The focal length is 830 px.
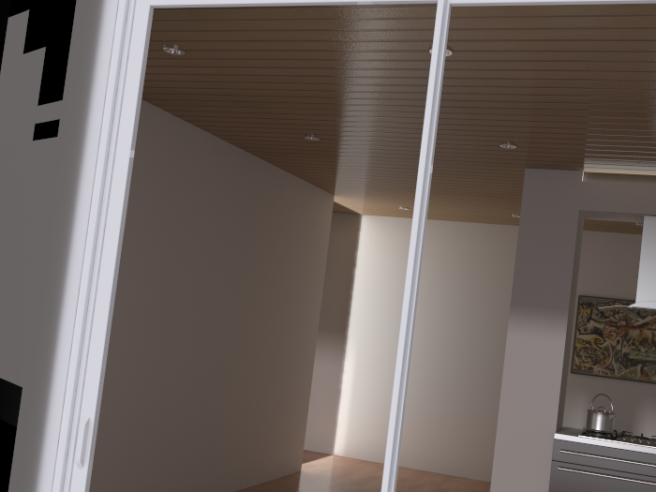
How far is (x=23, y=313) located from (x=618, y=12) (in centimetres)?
236

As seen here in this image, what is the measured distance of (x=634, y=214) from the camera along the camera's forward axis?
18.1 ft

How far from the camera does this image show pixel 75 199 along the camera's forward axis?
291 centimetres

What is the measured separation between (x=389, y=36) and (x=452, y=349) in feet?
18.8

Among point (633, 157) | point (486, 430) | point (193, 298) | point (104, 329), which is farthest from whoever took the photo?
point (486, 430)

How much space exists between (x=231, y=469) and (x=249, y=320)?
3.97ft

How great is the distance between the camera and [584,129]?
15.1 ft

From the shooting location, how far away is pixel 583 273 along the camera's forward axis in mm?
8385

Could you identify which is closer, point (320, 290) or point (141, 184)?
point (141, 184)

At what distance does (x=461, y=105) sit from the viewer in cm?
444

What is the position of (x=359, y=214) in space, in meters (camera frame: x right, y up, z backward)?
(0.36, 0.36, -9.36)

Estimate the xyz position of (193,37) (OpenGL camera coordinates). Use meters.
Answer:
(-0.62, 0.96, -3.93)

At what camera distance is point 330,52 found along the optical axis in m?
3.87

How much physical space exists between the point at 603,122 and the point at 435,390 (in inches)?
195

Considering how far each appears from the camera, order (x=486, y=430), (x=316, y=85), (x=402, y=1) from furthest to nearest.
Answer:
(x=486, y=430)
(x=316, y=85)
(x=402, y=1)

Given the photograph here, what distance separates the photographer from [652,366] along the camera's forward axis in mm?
8001

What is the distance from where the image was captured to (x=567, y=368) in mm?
5823

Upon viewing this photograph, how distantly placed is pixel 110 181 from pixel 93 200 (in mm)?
85

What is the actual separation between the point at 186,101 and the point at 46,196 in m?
2.33

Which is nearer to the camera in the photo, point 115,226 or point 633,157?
point 115,226

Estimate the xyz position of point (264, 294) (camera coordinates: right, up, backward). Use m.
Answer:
(-0.53, -0.41, -7.00)

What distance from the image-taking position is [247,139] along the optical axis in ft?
19.9

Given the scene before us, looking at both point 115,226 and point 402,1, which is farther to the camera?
point 115,226
